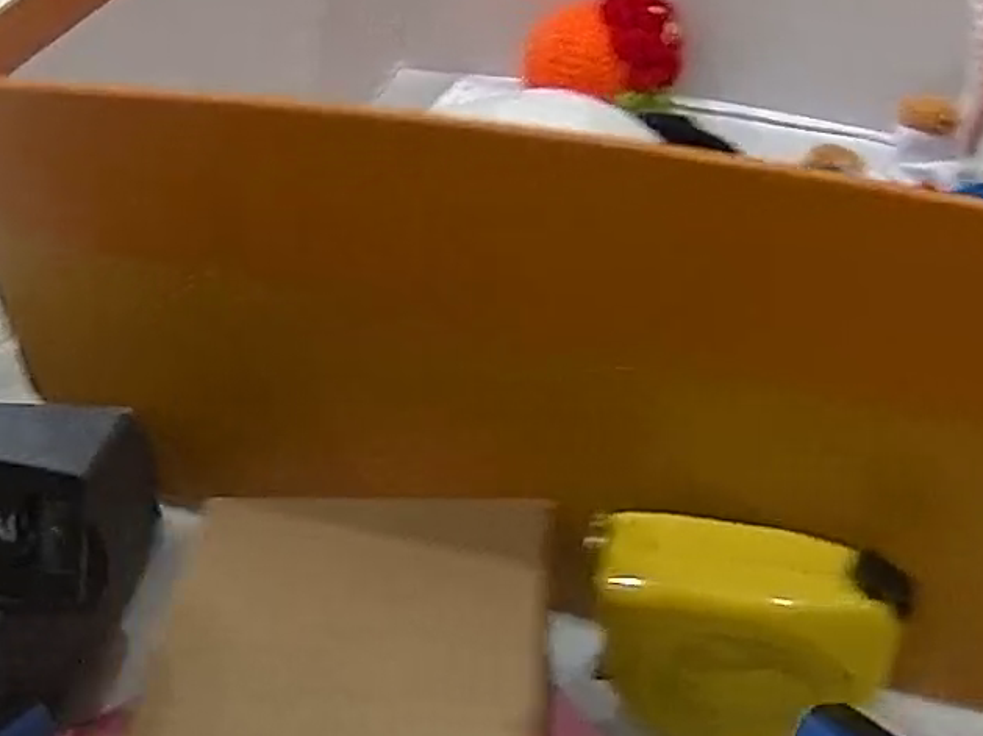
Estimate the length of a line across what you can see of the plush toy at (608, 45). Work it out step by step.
Actual size ≈ 5.0 cm
Endpoints: (525, 45), (682, 45)
Apparent size = 682 - 525 = 157 px
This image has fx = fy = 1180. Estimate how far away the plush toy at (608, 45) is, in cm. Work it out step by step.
Depth = focal length * actual size / apparent size = 1180 * 5.0 / 157 = 37.6 cm
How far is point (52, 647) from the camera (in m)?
0.216
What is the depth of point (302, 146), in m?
0.186
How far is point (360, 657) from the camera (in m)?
0.167
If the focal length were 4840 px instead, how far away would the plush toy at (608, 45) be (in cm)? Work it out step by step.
Depth = focal length * actual size / apparent size = 4840 * 5.0 / 157 = 154.1 cm
